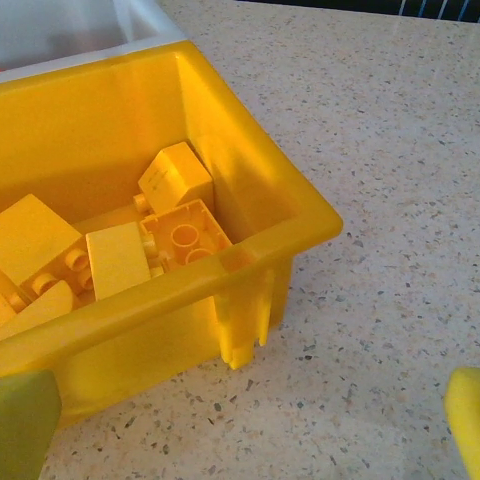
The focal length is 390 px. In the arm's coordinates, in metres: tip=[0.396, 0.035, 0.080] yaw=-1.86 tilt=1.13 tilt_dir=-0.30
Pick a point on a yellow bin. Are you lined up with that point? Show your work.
Yellow bin: pixel (70, 137)
Where the gripper would land if it went straight down: (246, 449)
Error right in the image ≈ -0.081 m
Error up in the image ≈ 0.121 m
Image right, in the arm's axes = (cos(yaw), sin(yaw)) = (cos(-1.86), sin(-1.86)) = (-0.285, -0.958)
Image up, in the arm's axes = (-sin(yaw), cos(yaw)) = (0.958, -0.285)
Move = error right * image right + error up * image up = -0.081 * (-0.285, -0.958) + 0.121 * (0.958, -0.285) = (0.139, 0.043) m
Goal = tip + move = (0.396, 0.035) + (0.139, 0.043) = (0.535, 0.078) m
Length of the move = sqrt(0.139^2 + 0.043^2) = 0.145 m
Lined up (within 0.02 m)? 0.145 >= 0.02, so no
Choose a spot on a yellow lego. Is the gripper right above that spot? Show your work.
Yellow lego: pixel (175, 180)
Where the gripper would land if it went straight down: (246, 449)
Error right in the image ≈ -0.033 m
Error up in the image ≈ 0.109 m
Image right, in the arm's axes = (cos(yaw), sin(yaw)) = (cos(-1.86), sin(-1.86)) = (-0.285, -0.958)
Image up, in the arm's axes = (-sin(yaw), cos(yaw)) = (0.958, -0.285)
Move = error right * image right + error up * image up = -0.033 * (-0.285, -0.958) + 0.109 * (0.958, -0.285) = (0.114, 0.001) m
Goal = tip + move = (0.396, 0.035) + (0.114, 0.001) = (0.510, 0.036) m
Length of the move = sqrt(0.114^2 + 0.001^2) = 0.114 m
Lined up (within 0.02 m)? 0.114 >= 0.02, so no
